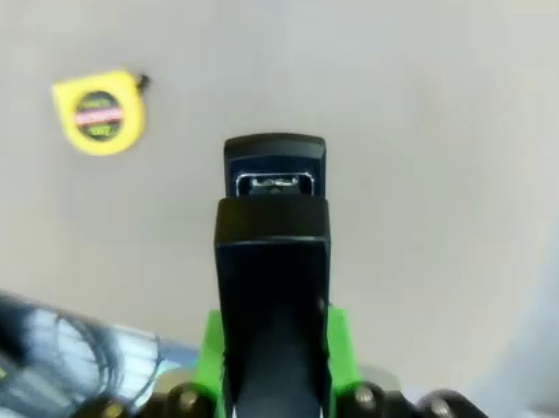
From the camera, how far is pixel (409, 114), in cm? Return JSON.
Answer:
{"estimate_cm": 37}
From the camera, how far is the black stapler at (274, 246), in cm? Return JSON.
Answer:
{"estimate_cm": 10}
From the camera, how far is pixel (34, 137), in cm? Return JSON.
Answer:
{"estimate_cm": 36}
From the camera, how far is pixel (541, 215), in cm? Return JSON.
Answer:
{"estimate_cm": 41}
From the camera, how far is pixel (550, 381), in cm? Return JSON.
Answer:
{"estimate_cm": 156}
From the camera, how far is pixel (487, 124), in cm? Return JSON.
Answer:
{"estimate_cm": 38}
